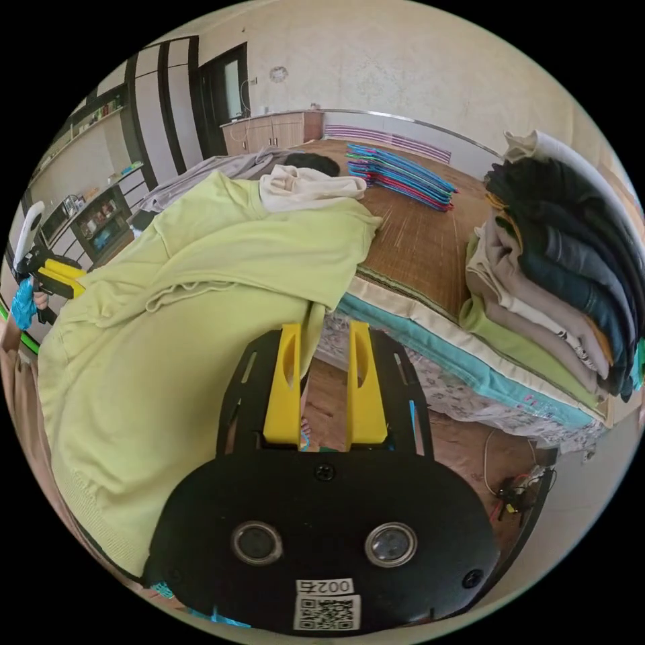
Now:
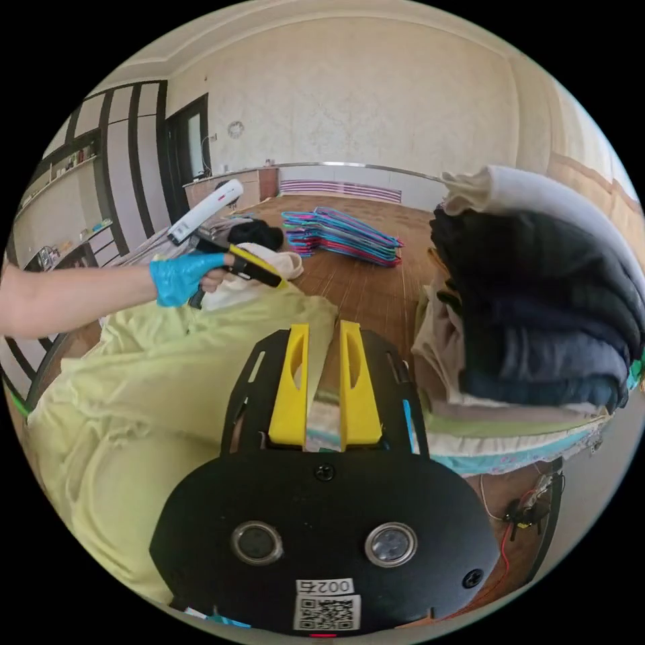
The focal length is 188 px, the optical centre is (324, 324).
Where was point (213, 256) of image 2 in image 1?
moved
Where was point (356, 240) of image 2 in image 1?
[415, 179]
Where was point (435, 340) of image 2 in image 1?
[487, 261]
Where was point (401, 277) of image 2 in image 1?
[452, 221]
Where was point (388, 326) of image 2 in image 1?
[443, 251]
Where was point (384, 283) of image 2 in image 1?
[438, 221]
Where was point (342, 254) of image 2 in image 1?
[398, 192]
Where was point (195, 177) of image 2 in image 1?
[232, 118]
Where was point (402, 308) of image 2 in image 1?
[454, 242]
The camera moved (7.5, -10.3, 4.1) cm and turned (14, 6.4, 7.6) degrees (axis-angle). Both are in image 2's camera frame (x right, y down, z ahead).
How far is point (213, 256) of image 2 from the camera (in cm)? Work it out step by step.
Match in image 1: it moved, so can't triangulate
Depth by eye ~ 23.3 cm
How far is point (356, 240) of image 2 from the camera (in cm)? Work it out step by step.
Match in image 1: (415, 179)
Lens distortion: too large to triangulate
Depth by eye ~ 50.4 cm
